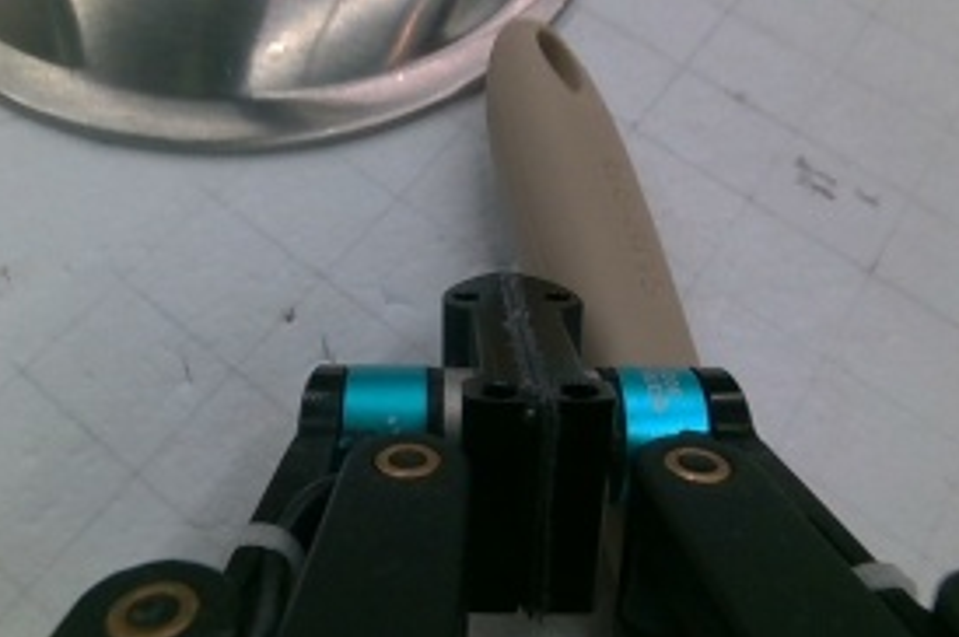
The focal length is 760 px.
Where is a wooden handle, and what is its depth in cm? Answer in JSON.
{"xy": [572, 190], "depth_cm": 9.7}
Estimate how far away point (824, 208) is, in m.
0.133
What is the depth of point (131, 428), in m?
0.109
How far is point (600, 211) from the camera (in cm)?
9.6
